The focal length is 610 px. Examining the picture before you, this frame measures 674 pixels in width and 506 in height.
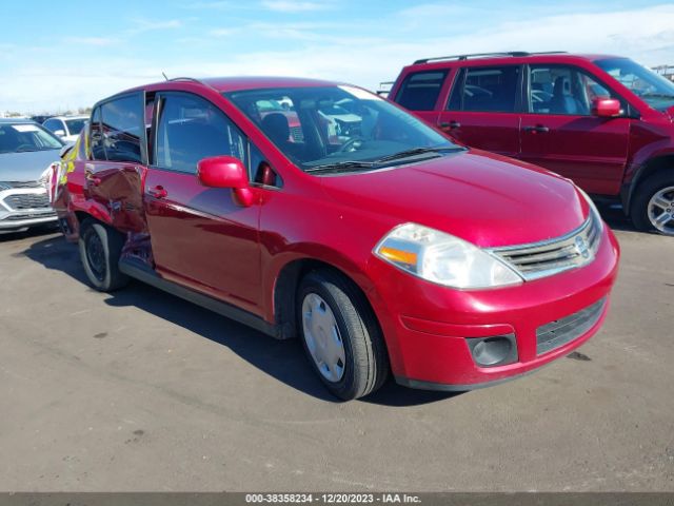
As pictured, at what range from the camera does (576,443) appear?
280 cm

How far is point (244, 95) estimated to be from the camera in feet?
12.8

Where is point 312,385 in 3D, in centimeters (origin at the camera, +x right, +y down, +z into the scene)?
(-14, 76, 351)

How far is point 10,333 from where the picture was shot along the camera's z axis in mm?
4656

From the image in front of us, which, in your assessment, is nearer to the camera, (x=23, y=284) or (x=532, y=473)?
(x=532, y=473)

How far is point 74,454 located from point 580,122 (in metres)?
5.69

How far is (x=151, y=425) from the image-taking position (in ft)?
10.5

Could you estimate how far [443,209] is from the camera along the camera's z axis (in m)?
2.90

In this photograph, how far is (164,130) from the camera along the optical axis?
14.3 ft

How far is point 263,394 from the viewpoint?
135 inches

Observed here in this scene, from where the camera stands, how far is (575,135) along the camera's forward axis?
6.48 meters

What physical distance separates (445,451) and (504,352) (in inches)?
20.8

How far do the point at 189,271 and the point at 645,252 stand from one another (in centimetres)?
420

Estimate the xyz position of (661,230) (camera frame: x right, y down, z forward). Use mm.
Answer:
(3337, -233, 6289)

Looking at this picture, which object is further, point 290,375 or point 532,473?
point 290,375

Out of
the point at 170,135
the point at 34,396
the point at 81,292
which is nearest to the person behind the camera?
the point at 34,396

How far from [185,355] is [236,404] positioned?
0.81 metres

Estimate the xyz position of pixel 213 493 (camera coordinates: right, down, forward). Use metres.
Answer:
(-0.53, 1.03, 2.62)

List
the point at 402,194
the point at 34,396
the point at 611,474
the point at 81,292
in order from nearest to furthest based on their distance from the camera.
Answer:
the point at 611,474 < the point at 402,194 < the point at 34,396 < the point at 81,292

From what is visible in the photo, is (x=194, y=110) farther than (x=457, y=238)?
Yes

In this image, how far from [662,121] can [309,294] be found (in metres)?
4.64

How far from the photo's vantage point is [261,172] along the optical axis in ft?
11.4

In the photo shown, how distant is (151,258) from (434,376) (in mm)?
2572
